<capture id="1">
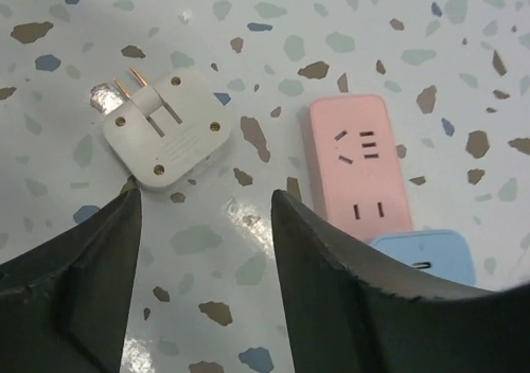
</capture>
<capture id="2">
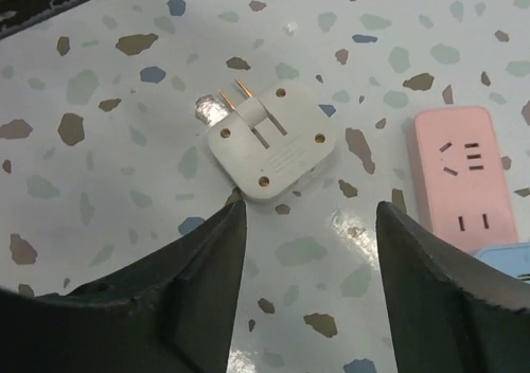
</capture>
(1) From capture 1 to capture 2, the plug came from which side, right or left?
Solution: Left
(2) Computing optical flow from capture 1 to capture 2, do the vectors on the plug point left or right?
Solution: Right
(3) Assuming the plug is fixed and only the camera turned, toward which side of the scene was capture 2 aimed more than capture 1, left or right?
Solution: Left
